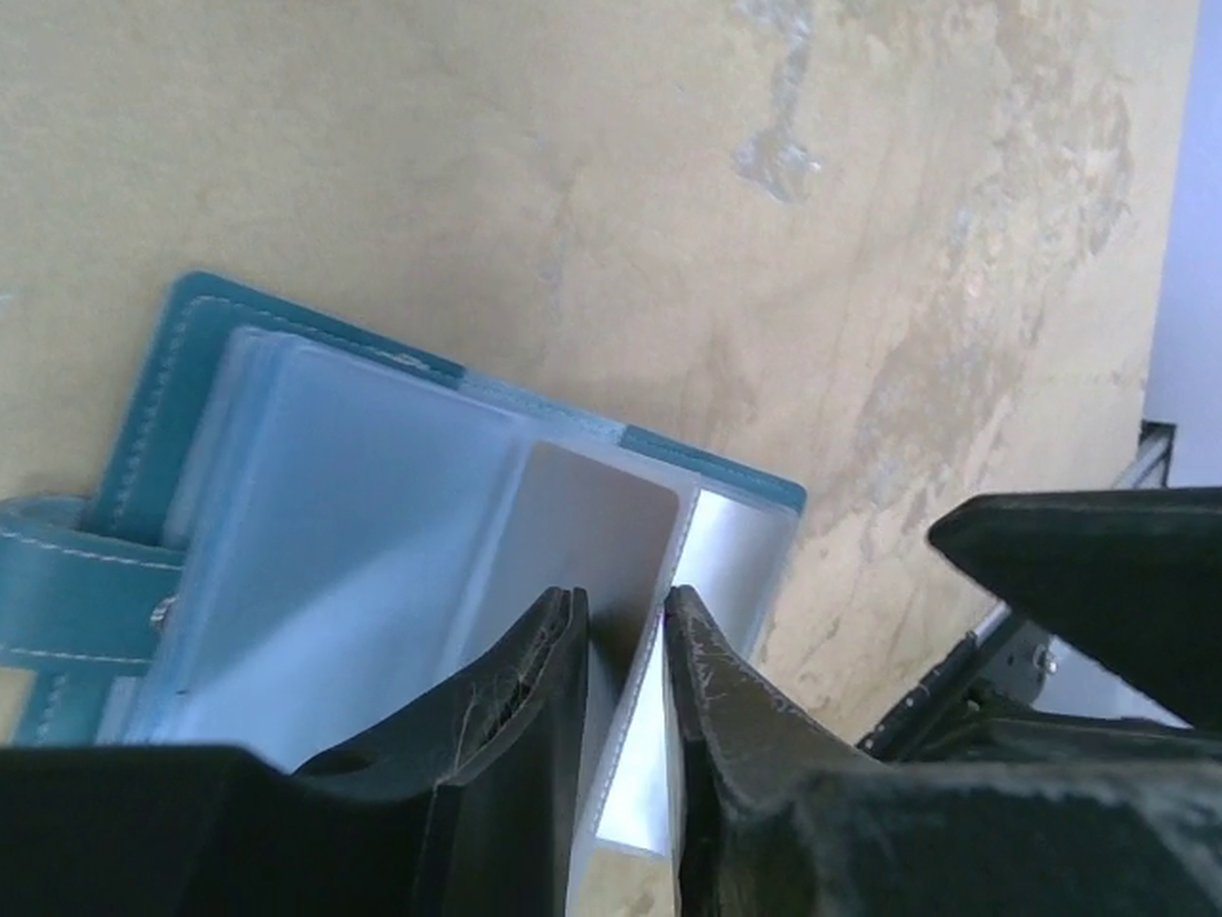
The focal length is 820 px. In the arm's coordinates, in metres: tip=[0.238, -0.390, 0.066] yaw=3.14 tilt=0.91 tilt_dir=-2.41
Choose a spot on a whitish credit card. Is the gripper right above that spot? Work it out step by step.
Whitish credit card: pixel (606, 526)
Going straight down, the gripper lands at: (510, 550)
Error right in the image ≈ 0.001 m
Error up in the image ≈ 0.013 m
Image right, in the arm's axes = (cos(yaw), sin(yaw)) = (cos(3.14), sin(3.14)) = (-1.000, 0.002)
Image up, in the arm's axes = (-sin(yaw), cos(yaw)) = (-0.002, -1.000)
Move = error right · image right + error up · image up = 0.001 · (-1.000, 0.002) + 0.013 · (-0.002, -1.000) = (-0.001, -0.013) m
New position = tip + move = (0.238, -0.390) + (-0.001, -0.013) = (0.237, -0.403) m
Length of the move = √((-0.001)² + (-0.013)²) = 0.013 m
Lined up (within 0.02 m)? 0.013 < 0.02, so yes
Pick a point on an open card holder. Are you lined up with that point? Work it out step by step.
Open card holder: pixel (323, 518)
Going straight down, the gripper lands at: (510, 550)
Error right in the image ≈ -0.034 m
Error up in the image ≈ 0.012 m
Image right, in the arm's axes = (cos(yaw), sin(yaw)) = (cos(3.14), sin(3.14)) = (-1.000, 0.002)
Image up, in the arm's axes = (-sin(yaw), cos(yaw)) = (-0.002, -1.000)
Move = error right · image right + error up · image up = -0.034 · (-1.000, 0.002) + 0.012 · (-0.002, -1.000) = (0.034, -0.012) m
New position = tip + move = (0.238, -0.390) + (0.034, -0.012) = (0.272, -0.402) m
Length of the move = √(0.034² + (-0.012)²) = 0.036 m
Lined up (within 0.02 m)? 0.036 ≥ 0.02, so no
